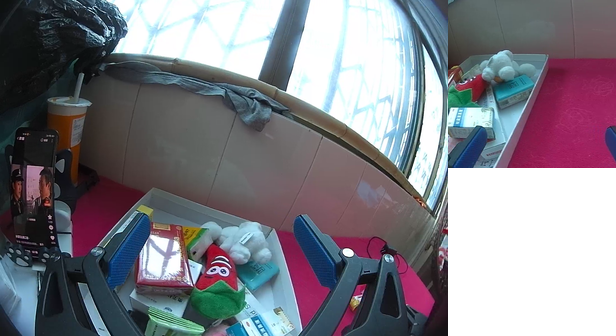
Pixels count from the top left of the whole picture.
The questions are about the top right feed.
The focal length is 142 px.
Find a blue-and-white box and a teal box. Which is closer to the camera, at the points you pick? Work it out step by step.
Blue-and-white box: pixel (470, 120), depth ≈ 15.9 cm
Teal box: pixel (514, 90), depth ≈ 24.5 cm
Comparison: 15.9 < 24.5
Answer: blue-and-white box
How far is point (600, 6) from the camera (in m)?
0.28
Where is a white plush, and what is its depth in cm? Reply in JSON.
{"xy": [502, 65], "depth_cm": 24.1}
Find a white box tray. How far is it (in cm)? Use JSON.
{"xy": [541, 77], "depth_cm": 27.2}
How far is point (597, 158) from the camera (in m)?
0.16
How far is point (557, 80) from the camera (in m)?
0.31
